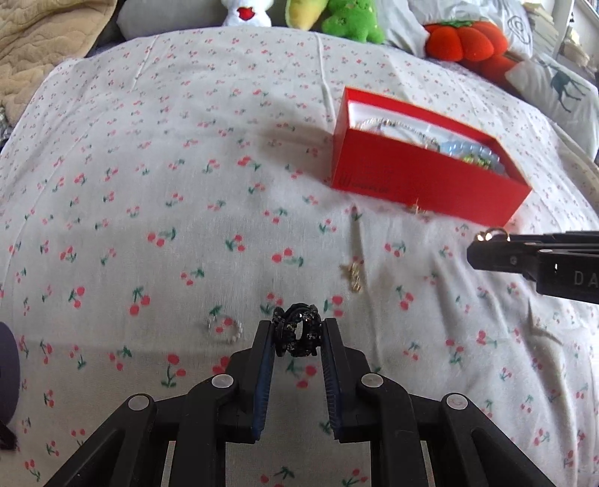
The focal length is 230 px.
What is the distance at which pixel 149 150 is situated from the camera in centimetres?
21.4

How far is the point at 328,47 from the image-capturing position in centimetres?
39.5

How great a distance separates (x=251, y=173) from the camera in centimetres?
20.4

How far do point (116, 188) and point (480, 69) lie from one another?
1.06 metres

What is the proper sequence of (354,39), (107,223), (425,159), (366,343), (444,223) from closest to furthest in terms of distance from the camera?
(366,343) → (107,223) → (425,159) → (444,223) → (354,39)

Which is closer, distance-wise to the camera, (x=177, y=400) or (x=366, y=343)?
(x=177, y=400)

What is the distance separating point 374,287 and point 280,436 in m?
0.10

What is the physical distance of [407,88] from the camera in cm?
36.9

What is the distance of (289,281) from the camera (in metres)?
0.16

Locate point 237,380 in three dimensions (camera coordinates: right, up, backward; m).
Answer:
(-0.019, -0.040, -0.078)

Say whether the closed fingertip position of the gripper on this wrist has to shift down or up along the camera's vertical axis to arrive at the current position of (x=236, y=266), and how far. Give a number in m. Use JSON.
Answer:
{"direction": "up", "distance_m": 0.026}

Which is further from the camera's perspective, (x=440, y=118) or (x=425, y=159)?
(x=440, y=118)

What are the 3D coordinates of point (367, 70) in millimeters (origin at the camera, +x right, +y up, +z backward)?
(115, 306, -382)

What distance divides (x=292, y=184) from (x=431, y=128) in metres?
0.17

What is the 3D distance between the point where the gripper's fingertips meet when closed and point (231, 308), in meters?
0.04

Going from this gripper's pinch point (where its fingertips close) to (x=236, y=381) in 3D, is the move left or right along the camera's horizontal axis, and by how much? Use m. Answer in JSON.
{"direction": "left", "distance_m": 0.019}

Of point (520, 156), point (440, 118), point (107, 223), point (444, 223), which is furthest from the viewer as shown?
point (520, 156)

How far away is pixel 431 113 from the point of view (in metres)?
0.23

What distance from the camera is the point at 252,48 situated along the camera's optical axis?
1.204 ft

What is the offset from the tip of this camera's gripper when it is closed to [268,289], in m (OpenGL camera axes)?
(-0.018, 0.013, -0.025)

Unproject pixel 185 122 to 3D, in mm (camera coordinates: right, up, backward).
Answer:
(-120, 136, -250)

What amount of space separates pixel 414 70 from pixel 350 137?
391 millimetres

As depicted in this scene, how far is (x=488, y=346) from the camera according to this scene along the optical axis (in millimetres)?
144

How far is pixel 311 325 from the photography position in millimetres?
115

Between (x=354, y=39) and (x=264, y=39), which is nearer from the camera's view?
(x=264, y=39)

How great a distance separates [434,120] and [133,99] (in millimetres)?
381

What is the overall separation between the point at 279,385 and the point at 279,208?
115 mm
